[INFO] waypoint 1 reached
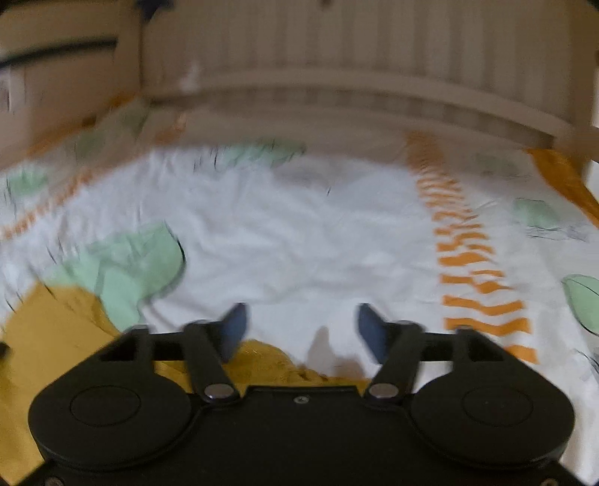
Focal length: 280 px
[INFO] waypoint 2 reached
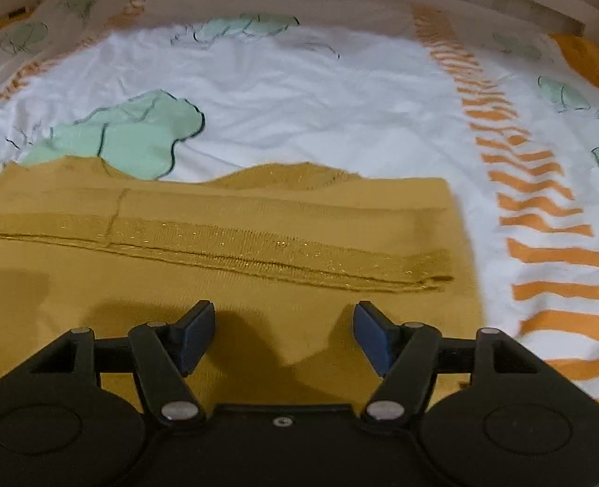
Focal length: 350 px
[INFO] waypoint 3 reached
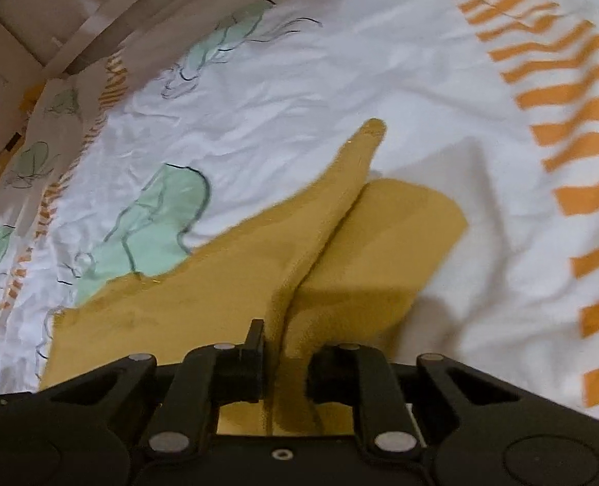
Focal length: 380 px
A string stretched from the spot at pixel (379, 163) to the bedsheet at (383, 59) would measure thirteen centimetres.
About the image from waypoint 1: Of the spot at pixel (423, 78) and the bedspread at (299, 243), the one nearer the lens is the bedspread at (299, 243).
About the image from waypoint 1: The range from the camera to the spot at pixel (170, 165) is sixty-one centimetres.
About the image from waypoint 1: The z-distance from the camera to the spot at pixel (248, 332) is twenty-one centimetres.
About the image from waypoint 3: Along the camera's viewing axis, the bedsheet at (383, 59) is thirty centimetres out.
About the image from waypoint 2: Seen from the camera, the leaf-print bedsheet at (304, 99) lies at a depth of thirty-four centimetres.
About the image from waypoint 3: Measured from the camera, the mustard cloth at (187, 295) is twenty-six centimetres away.
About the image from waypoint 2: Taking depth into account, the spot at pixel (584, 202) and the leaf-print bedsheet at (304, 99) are twenty-nine centimetres apart.
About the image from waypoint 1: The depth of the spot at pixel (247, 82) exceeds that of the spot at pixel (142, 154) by seventeen centimetres.
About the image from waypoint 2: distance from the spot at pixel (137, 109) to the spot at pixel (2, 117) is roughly twenty-seven centimetres
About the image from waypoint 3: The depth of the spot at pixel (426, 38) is twenty-eight centimetres.
